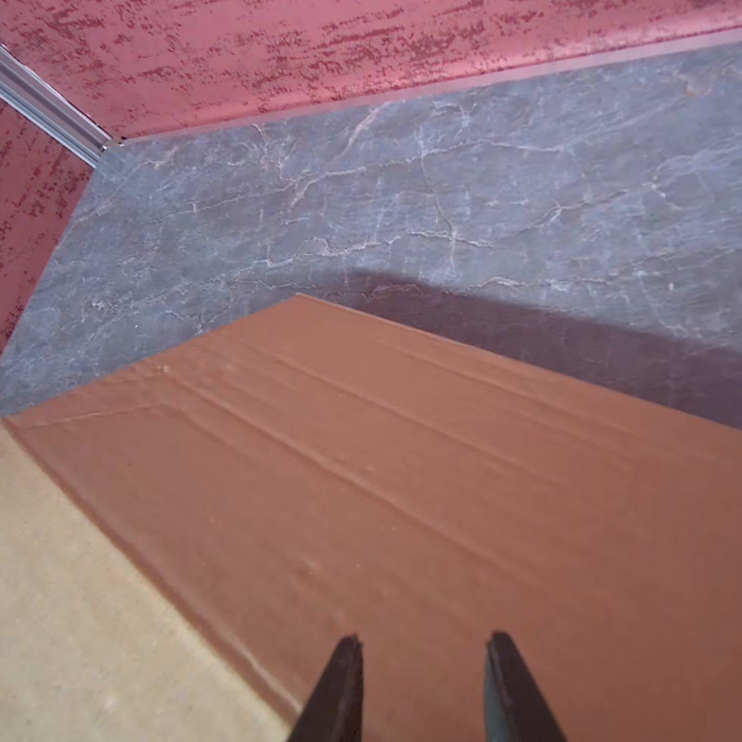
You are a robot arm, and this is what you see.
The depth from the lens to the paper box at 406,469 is 7.0 inches.
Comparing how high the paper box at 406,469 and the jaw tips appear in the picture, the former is higher.
